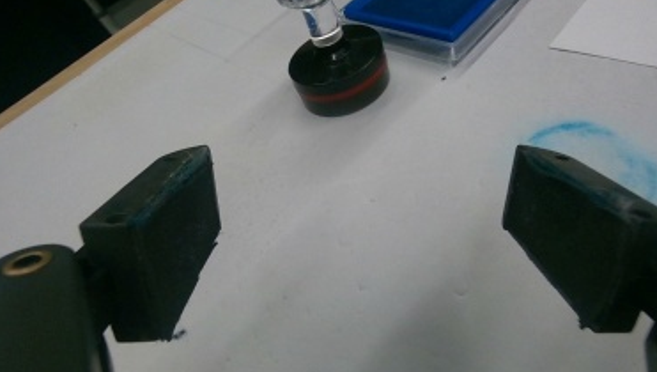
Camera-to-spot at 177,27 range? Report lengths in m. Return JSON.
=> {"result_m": 0.355}
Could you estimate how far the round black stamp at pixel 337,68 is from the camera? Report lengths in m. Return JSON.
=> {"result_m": 0.195}
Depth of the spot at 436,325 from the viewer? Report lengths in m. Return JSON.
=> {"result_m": 0.128}
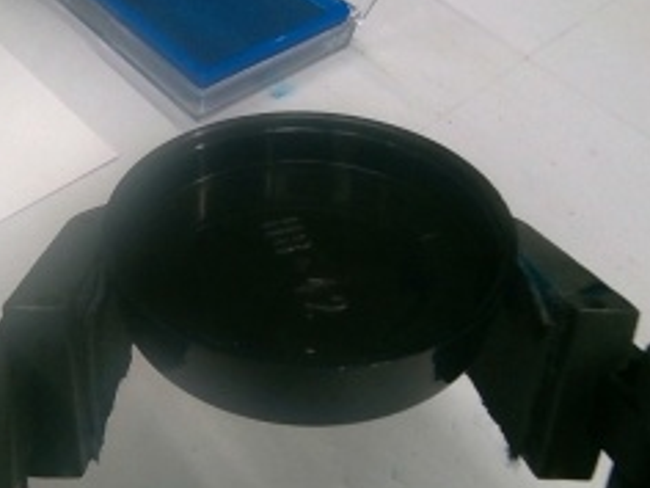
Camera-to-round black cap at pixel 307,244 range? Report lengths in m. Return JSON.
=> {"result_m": 0.112}
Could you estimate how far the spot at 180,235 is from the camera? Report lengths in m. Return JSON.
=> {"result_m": 0.108}
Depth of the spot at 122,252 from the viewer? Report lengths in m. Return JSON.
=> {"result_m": 0.091}
